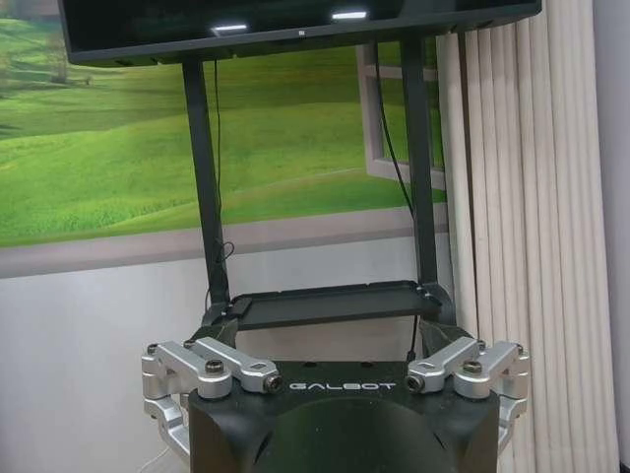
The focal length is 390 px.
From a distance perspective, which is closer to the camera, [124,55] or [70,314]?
[124,55]

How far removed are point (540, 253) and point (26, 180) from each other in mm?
1341

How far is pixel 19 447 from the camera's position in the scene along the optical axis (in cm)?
111.1

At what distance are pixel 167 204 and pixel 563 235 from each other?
101.0cm

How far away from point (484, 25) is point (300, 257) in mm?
688

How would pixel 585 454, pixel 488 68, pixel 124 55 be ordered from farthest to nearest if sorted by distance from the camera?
pixel 585 454 → pixel 488 68 → pixel 124 55

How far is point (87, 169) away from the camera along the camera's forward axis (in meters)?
1.028

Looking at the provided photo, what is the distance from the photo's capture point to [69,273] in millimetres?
1056

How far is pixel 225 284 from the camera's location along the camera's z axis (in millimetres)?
950

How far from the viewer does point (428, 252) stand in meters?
0.928

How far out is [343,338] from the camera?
1099 mm

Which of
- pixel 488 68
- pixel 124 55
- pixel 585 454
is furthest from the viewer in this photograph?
pixel 585 454

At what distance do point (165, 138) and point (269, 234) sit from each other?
375 mm

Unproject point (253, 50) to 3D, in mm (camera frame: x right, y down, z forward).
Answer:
(-120, -402, 815)

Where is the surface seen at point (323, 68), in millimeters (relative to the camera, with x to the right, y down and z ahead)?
(36, -454, 1017)

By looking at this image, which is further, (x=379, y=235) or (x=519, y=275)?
(x=379, y=235)

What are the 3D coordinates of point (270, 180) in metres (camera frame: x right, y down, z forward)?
(-0.107, -0.159, 1.044)

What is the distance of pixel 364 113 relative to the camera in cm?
103.2

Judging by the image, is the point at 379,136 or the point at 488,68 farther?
the point at 379,136

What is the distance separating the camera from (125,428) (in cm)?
111.1

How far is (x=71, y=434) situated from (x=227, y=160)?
2.990 ft

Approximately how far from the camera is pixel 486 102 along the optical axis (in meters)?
0.893

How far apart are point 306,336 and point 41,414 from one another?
0.794 meters
